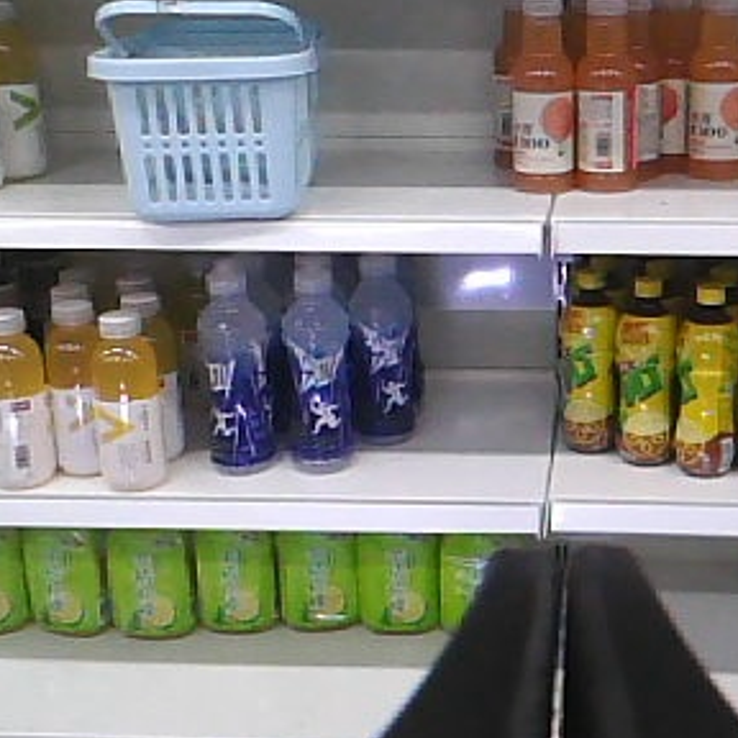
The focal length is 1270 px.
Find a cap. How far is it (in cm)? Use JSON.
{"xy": [6, 324], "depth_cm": 128.0}
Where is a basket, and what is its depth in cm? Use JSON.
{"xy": [211, 88], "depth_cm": 113.5}
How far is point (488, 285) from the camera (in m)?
1.600
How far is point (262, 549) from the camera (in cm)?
148.7
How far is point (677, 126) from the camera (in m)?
1.379
